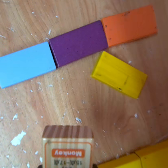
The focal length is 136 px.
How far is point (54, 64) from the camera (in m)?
0.15
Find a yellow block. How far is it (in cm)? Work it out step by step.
Position in the image: (119, 75)
Edges: (96, 63), (142, 87)
Size in pixels = √((142 − 96)² + (87 − 63)²) = 52 px
Actual size ≈ 6.3 cm
Distance = focal length × actual size ÷ size in pixels = 136 × 6.3 ÷ 52 = 16.5 cm
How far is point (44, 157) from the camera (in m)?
0.08
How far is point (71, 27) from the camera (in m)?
0.16
